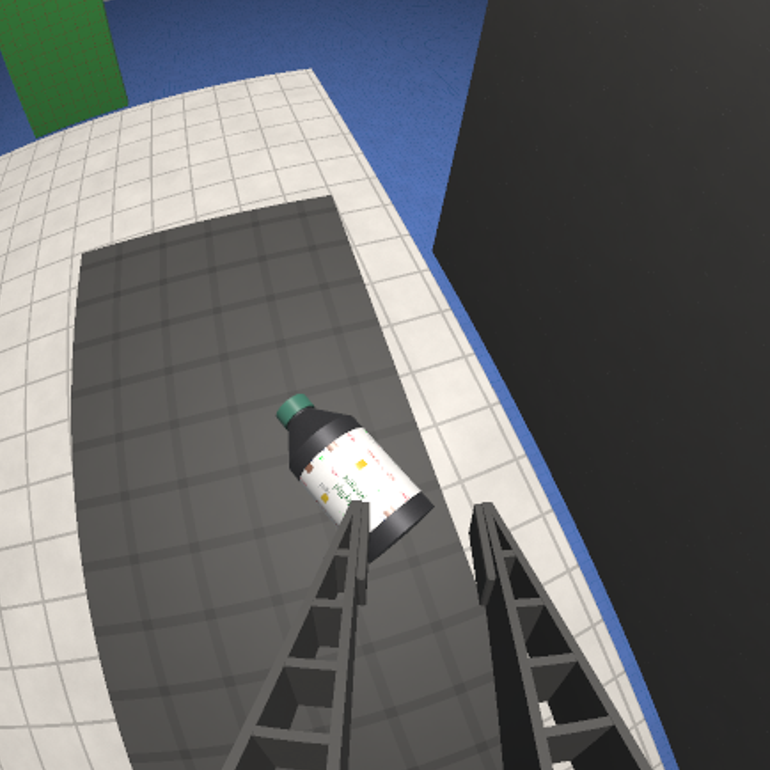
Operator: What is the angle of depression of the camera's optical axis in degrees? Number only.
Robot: 63
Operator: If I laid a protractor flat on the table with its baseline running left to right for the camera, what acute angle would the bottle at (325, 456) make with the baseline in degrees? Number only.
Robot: 49
